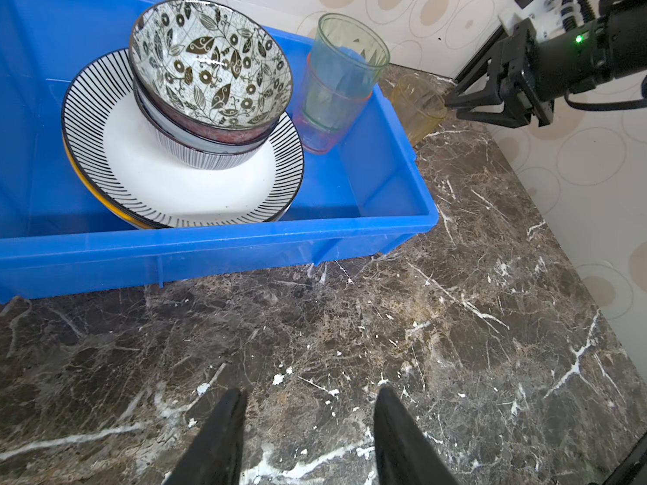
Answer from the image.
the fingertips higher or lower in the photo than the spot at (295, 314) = lower
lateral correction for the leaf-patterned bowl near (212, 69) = left
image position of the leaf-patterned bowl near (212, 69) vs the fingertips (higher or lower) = higher
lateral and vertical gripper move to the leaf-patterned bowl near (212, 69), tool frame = left 84 millimeters, then up 99 millimeters
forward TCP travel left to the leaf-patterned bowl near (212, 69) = 244 millimeters
